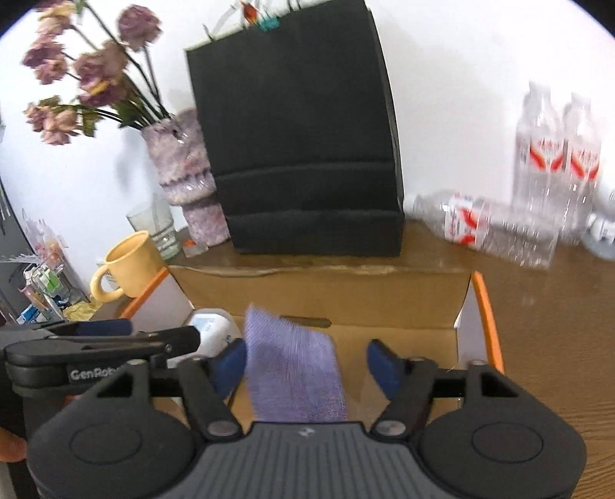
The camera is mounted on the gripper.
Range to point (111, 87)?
9.7 inches
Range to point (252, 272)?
10.8 inches
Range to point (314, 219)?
14.5 inches
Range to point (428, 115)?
12.9 inches
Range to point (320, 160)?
12.5 inches
